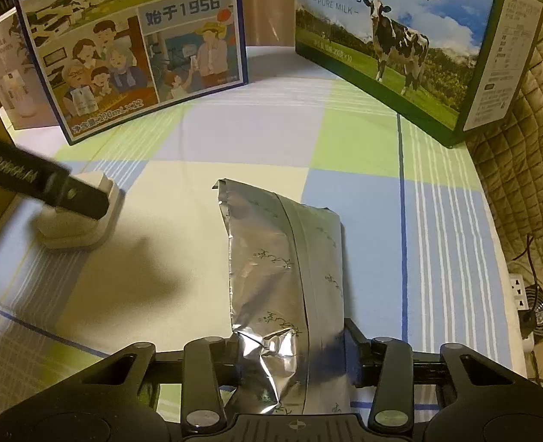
Calculate the distance from the point at 283,308 to the point at 368,270. (in cm) Just the number.
9.4

Give me the range from the camera to the point at 345,203. (in cm) Just the number.
23.0

Next, the distance between the point at 194,236 and the point at 212,223. (in cm) Just the number.
1.6

Give an estimate of the distance between the point at 58,78 and the point at 292,66. (in cm) Just the number.
28.4

Estimate how far from the lens the point at 58,78 is. (in cm) Just the number.
25.7

